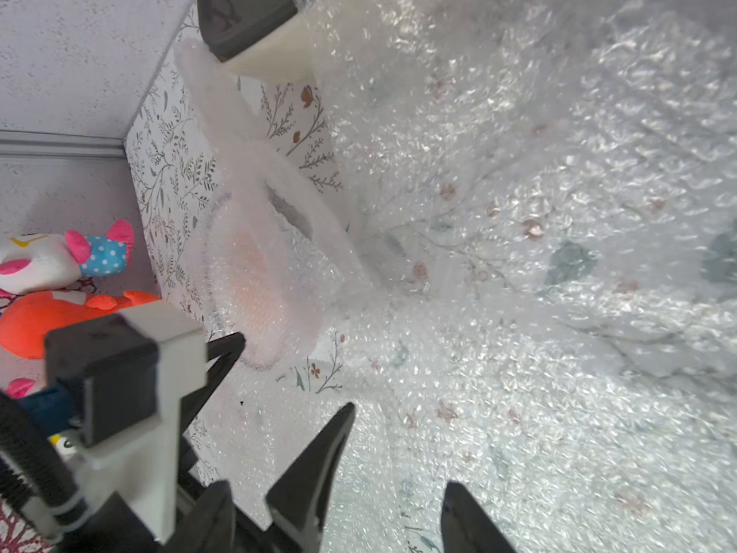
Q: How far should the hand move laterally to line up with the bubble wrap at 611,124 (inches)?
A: Right: 4.9 in.
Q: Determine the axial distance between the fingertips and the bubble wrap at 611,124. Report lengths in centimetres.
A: Roughly 12.7 cm.
